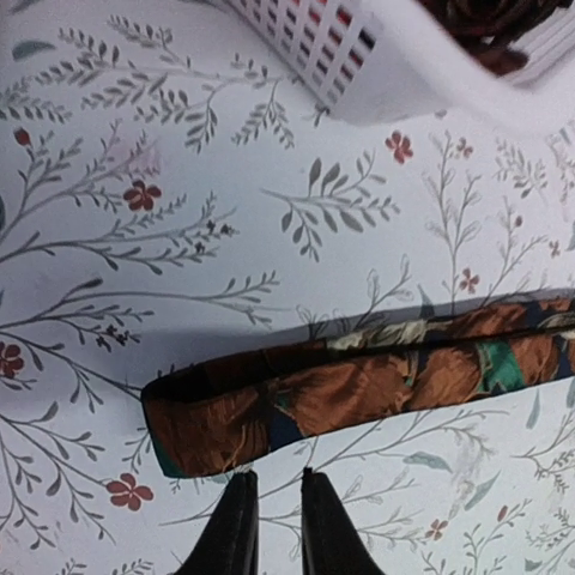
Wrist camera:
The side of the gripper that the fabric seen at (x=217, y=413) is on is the left.
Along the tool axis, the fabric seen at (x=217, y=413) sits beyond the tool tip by 0.037 metres.
